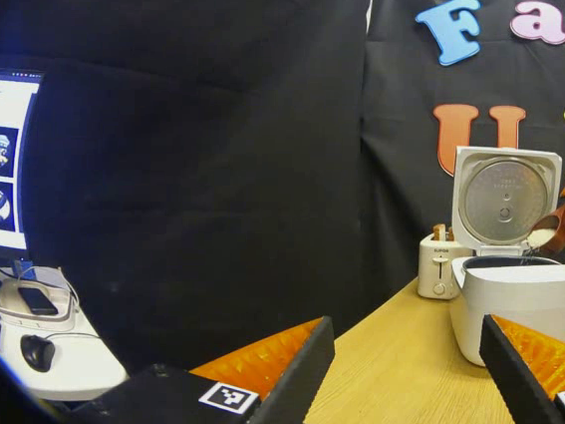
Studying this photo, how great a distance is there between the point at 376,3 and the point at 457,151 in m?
0.948

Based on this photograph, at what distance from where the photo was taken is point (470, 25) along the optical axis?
2.606 feet

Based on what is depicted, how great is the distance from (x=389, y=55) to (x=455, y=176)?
0.720m

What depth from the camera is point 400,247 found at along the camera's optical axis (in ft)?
3.254

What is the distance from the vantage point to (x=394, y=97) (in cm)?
96.3

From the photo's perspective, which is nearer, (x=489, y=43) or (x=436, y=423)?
(x=436, y=423)

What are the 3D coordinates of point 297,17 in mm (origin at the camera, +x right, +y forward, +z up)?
(-18, 794, 638)

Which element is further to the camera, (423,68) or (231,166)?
(423,68)

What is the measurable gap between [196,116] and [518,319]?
754mm

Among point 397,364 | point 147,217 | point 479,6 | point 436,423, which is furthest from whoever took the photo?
point 479,6

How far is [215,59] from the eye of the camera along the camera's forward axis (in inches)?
27.17

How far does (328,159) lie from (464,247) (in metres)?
0.509

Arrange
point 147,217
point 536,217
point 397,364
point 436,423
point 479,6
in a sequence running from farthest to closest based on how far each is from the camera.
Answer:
point 479,6, point 147,217, point 536,217, point 397,364, point 436,423

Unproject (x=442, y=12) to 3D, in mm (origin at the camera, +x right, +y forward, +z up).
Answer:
(508, 848, 845)

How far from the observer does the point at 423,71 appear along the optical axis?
91.0 centimetres

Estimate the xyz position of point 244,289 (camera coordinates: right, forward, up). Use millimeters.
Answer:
(-113, 824, -227)

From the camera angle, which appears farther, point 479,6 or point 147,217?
point 479,6

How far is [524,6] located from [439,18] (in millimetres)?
335

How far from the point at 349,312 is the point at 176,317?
593 mm

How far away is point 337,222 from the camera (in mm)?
989

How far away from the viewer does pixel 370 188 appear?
1029mm

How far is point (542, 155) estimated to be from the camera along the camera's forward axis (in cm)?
43.1

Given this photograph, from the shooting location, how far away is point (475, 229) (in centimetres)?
53.3
